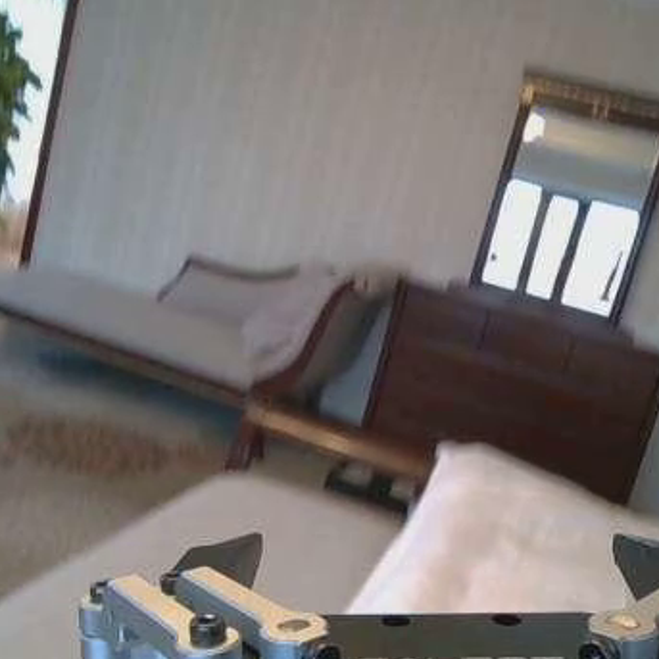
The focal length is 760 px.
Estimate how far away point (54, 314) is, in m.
3.250
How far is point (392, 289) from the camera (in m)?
3.189
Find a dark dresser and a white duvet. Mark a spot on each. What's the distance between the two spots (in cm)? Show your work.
Dark dresser: pixel (556, 389), depth ≈ 308.6 cm
White duvet: pixel (500, 536), depth ≈ 123.9 cm
Offset in the image plane ≈ 52.4 cm
Depth offset = 308.6 − 123.9 = 184.7 cm
Straight-line distance = √(offset in the image plane² + depth offset²) = √(52.4² + 184.7²) = 192.0 cm
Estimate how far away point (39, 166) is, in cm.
396.5
